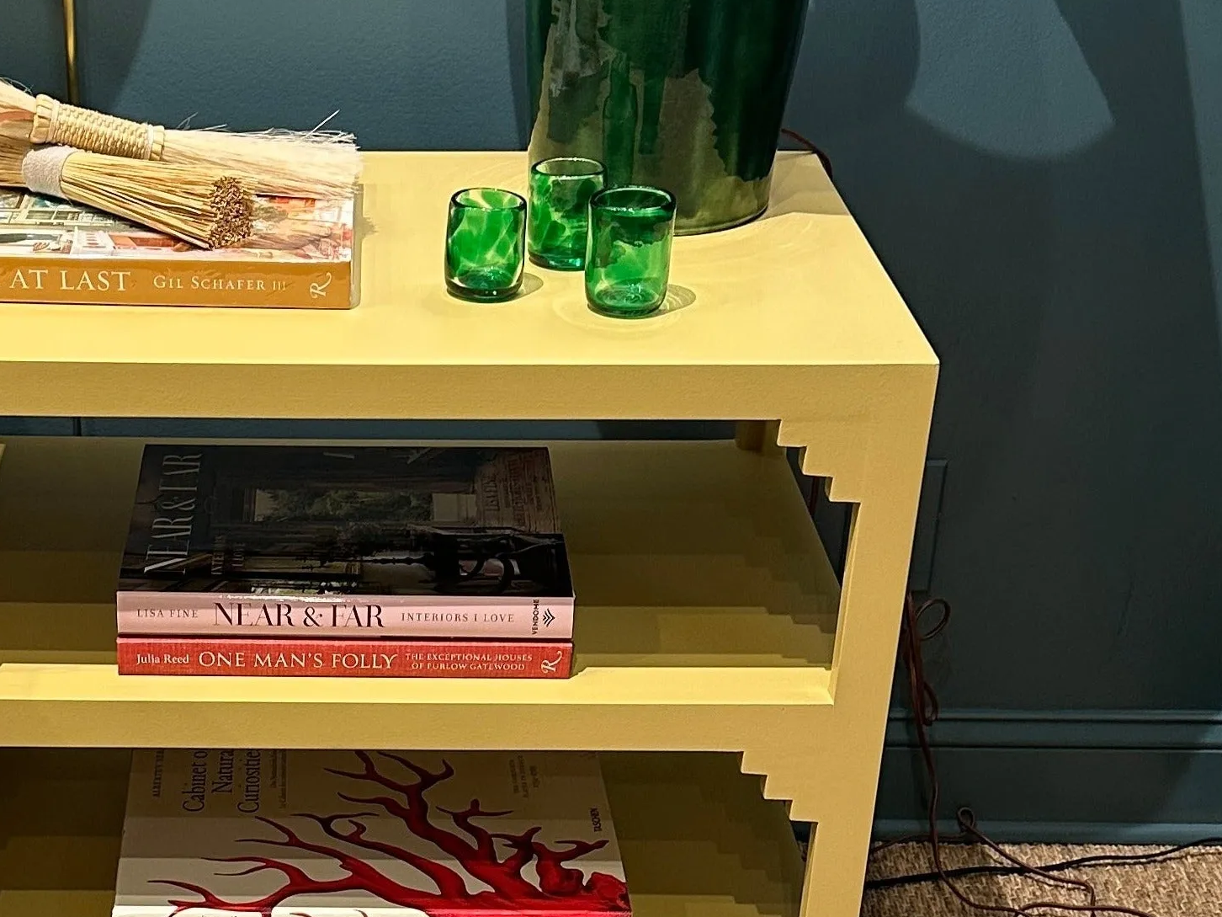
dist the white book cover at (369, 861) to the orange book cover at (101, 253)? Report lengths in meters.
Straight line: 0.430m.
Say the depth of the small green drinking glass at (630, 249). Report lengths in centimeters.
It's roughly 163.6cm from the lens.
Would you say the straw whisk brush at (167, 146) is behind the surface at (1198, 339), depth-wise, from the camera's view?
No.
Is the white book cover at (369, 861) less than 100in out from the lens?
Yes.
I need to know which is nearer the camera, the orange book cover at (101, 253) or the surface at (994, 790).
That would be the orange book cover at (101, 253).
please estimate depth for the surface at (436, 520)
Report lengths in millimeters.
Looks like 1770mm.
